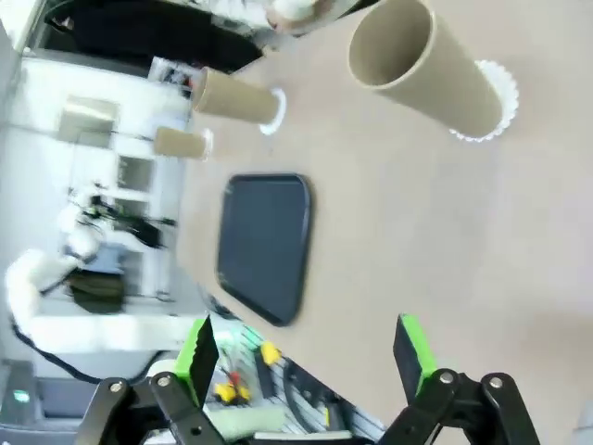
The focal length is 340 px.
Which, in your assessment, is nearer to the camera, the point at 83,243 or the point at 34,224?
the point at 83,243

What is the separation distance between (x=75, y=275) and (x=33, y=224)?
840mm

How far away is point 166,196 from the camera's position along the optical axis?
4.12m

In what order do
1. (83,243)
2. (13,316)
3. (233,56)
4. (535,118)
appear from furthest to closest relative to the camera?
(233,56) > (83,243) > (13,316) > (535,118)

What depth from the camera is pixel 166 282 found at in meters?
4.25

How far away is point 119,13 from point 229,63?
36.52 inches

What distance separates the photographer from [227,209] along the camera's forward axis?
77.7 centimetres

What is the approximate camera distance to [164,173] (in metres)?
4.07

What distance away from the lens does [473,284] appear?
12.09 inches

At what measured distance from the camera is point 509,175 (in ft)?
0.93

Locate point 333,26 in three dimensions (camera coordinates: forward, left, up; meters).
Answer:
(0.514, -0.060, 0.366)

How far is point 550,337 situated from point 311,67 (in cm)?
54.9

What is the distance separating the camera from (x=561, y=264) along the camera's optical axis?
235 millimetres

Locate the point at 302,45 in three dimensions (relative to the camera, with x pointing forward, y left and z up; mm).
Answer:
(586, -6, 366)

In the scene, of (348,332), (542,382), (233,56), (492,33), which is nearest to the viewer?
(542,382)

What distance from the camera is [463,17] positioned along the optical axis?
0.32m

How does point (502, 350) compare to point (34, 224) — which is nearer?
point (502, 350)

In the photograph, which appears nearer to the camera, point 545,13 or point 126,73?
point 545,13

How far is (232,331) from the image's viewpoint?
1010 mm

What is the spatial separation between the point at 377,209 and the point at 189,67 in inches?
118.64

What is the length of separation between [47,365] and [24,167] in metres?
2.52

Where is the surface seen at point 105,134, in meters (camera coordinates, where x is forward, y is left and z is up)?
(3.539, 2.387, 1.221)

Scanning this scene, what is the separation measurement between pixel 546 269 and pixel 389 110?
10.88 inches
